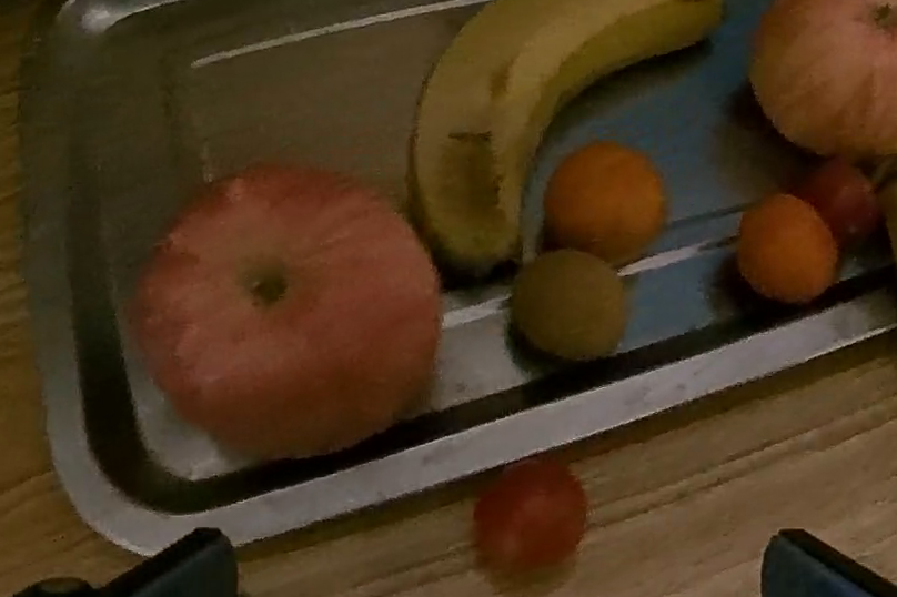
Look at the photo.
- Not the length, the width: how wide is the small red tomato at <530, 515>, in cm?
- 2.5 centimetres
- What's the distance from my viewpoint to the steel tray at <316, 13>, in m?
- 0.245 metres
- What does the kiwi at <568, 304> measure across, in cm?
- 2.9 centimetres
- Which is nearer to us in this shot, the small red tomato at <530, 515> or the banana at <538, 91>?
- the small red tomato
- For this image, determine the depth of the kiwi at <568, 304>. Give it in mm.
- 193 millimetres
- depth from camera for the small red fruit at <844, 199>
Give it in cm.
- 21.1 centimetres
